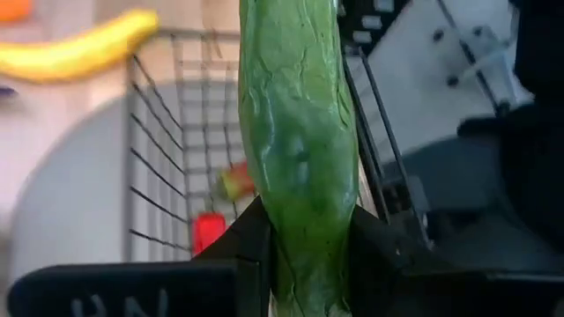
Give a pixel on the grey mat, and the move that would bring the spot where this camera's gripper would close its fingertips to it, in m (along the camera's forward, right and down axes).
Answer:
(71, 202), offset (0.157, -0.210, 0.020)

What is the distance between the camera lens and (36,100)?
28.9 centimetres

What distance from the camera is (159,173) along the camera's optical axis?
0.984ft

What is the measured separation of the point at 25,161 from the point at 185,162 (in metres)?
0.144

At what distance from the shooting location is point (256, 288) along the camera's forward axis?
5.8 cm

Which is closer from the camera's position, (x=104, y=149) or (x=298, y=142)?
(x=298, y=142)

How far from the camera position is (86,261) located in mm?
254

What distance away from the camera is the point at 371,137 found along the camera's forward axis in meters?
0.384

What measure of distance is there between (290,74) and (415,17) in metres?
2.136

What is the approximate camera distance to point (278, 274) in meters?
0.081

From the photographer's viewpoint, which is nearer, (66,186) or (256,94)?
(256,94)

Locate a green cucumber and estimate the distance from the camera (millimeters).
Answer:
(300, 151), 79 millimeters

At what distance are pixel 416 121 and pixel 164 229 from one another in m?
1.450

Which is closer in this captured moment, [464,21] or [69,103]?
[69,103]

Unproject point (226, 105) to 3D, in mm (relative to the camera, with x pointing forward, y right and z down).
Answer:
(349, -71, -69)

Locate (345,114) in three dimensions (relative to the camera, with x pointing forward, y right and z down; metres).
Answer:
(0.080, 0.017, -0.013)

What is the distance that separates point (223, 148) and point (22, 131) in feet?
0.634

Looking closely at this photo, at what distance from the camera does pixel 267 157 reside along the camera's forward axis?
8.0cm

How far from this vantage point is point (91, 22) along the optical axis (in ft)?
1.102
